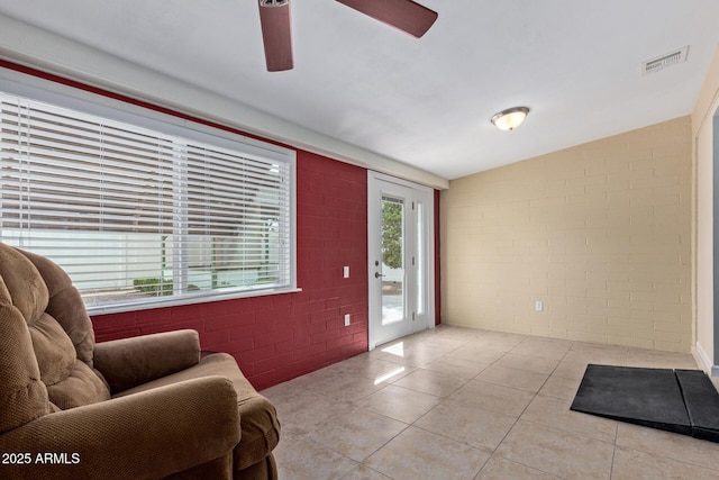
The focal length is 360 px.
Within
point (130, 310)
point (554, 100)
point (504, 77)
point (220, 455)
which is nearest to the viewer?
point (220, 455)

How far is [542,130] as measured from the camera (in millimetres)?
3949

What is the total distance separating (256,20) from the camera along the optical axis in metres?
1.90

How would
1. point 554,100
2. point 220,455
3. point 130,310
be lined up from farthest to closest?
point 554,100 → point 130,310 → point 220,455

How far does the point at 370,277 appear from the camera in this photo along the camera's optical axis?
4.23m

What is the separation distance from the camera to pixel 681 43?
256cm

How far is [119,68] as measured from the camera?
6.91 feet

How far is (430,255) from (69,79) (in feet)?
14.8

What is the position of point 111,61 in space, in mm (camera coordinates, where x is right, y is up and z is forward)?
(-1439, 1038, 2078)

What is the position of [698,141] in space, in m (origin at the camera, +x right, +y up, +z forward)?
(3.47, 1.01, 3.67)

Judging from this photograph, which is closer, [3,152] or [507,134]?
[3,152]

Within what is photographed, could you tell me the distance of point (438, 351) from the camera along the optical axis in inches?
164

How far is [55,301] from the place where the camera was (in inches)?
65.9

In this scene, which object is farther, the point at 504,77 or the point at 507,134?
the point at 507,134

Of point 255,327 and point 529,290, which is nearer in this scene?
point 255,327

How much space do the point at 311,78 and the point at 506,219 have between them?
367 centimetres

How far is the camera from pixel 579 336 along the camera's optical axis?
454cm

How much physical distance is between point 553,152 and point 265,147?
3771 millimetres

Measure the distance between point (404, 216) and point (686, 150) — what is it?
10.6ft

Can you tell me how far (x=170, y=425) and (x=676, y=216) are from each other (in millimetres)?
5090

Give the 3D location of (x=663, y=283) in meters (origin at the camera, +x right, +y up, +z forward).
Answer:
(3.44, -0.50, 4.05)

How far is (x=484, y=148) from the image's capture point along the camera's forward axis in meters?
4.36

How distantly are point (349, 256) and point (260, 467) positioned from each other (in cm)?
266
